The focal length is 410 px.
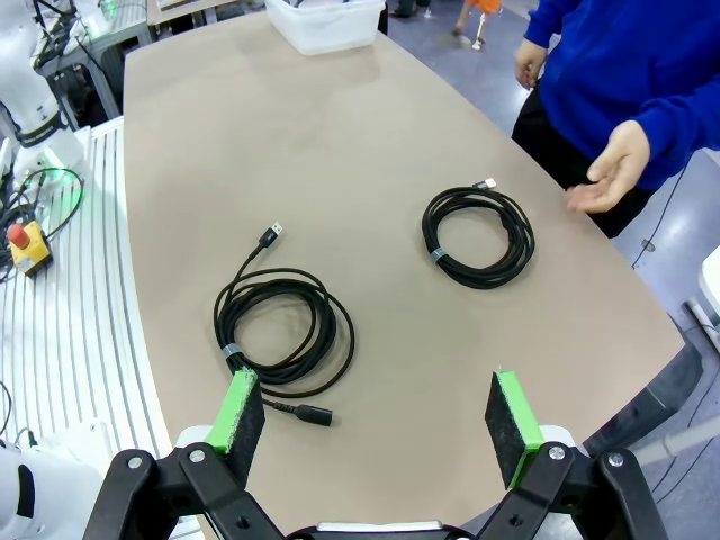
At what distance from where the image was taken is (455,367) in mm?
401

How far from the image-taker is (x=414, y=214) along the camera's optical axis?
0.514 m

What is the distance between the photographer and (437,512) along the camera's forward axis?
0.321 meters

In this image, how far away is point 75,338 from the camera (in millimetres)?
562

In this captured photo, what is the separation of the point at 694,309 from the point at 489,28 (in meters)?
2.807

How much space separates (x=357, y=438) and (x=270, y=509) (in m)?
0.106

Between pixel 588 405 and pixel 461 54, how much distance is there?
2900mm

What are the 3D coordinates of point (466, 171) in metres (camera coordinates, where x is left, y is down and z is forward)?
(-0.152, -0.154, 0.562)

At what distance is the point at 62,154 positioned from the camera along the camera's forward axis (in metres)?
0.747

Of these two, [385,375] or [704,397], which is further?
[704,397]

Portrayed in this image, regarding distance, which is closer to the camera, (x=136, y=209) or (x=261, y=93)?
(x=136, y=209)

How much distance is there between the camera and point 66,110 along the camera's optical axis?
167.8 cm

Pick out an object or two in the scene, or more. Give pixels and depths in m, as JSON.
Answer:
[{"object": "smaller coil", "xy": [437, 242], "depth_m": 0.471}, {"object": "larger coil", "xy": [231, 338], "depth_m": 0.400}]

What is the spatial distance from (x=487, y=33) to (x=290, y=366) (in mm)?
3491

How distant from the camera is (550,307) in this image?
0.439 metres

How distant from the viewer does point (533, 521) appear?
0.223 feet

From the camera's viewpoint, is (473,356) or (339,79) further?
(339,79)

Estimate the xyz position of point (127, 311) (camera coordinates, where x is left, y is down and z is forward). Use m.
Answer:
(0.384, 0.054, 0.593)
